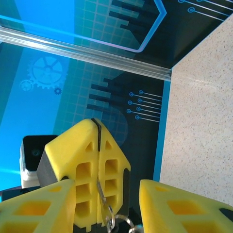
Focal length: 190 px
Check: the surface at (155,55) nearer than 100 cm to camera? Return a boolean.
True
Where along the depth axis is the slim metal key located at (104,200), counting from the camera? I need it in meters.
0.12 m.
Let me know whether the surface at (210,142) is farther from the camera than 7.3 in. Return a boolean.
True
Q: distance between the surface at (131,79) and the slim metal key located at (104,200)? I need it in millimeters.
Around 733 mm.
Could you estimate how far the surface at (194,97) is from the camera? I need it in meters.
Roughly 0.57 m.
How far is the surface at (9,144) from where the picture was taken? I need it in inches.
Roughly 26 in.
